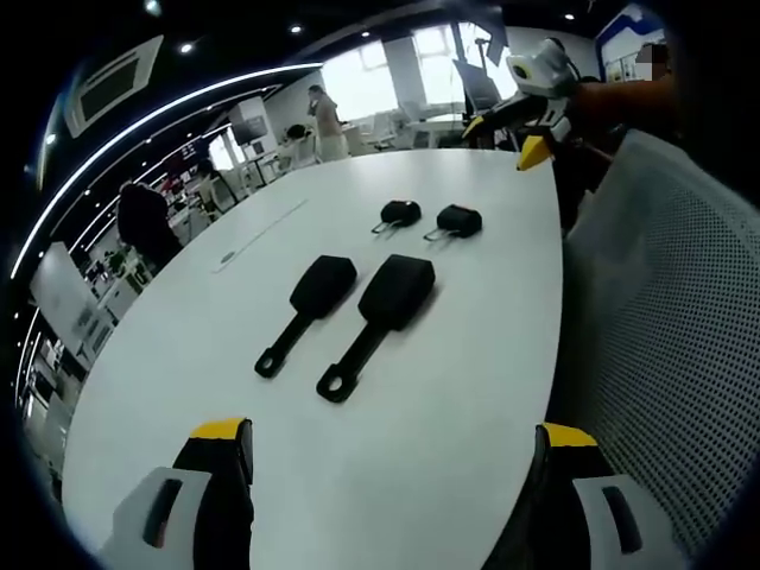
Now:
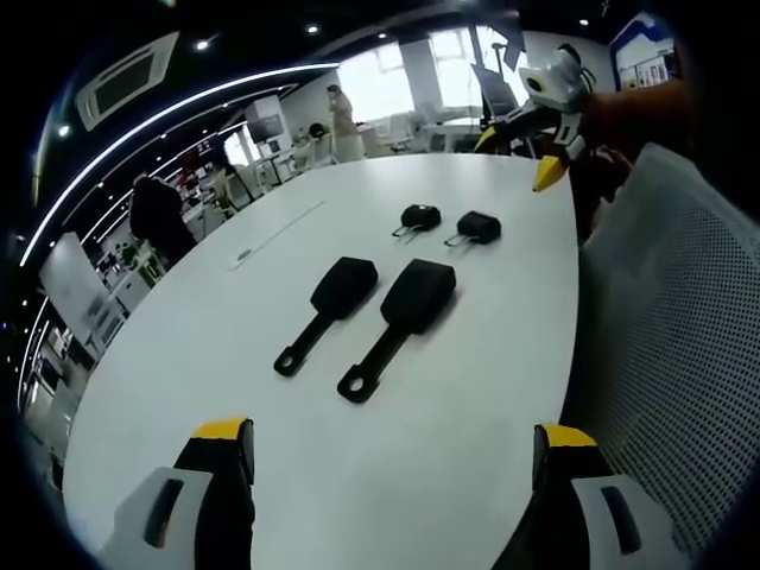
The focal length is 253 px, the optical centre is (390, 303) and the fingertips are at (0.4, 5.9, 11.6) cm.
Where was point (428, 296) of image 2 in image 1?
[406, 291]
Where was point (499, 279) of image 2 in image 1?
[480, 273]
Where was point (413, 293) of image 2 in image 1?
[392, 289]
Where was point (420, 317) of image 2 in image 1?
[399, 313]
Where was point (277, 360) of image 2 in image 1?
[257, 362]
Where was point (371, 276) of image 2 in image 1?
[349, 273]
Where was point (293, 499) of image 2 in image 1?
[280, 500]
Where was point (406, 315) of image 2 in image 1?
[384, 311]
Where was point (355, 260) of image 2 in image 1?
[333, 258]
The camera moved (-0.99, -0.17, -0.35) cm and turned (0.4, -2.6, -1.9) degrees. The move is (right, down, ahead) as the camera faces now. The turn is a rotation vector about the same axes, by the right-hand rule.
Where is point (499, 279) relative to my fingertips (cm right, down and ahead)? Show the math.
In image 1: (480, 273)
Lens distortion: small
With the camera's turn undone = (480, 273) rotated by (-0.4, 2.6, 1.9) degrees = (494, 278)
Parallax in x = 494 - 499 = -5 px, too small to triangulate
Estimated depth ≈ 26.1 cm
Right of the camera ≈ 12.0 cm
Down from the camera ≈ -2.6 cm
Offset = (right, down, depth) - fingertips = (12.0, -2.6, 26.1) - (0.4, 5.9, 11.6) = (11.6, -8.5, 14.5) cm
Between the fingers? no
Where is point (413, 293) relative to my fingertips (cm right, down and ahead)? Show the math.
In image 1: (392, 289)
Lens distortion: small
With the camera's turn undone = (392, 289) rotated by (-0.4, 2.6, 1.9) degrees = (404, 291)
Parallax in x = 404 - 413 = -9 px, too small to triangulate
Estimated depth ≈ 23.5 cm
Right of the camera = (x - centre x) × depth / focal length = (413 - 390) × 23.5 / 253 = 2.1 cm
Down from the camera = (y - centre y) × depth / focal length = (293 - 303) × 23.5 / 253 = -0.9 cm
Offset = (right, down, depth) - fingertips = (2.1, -0.9, 23.5) - (0.4, 5.9, 11.6) = (1.7, -6.8, 11.9) cm
Between the fingers? no
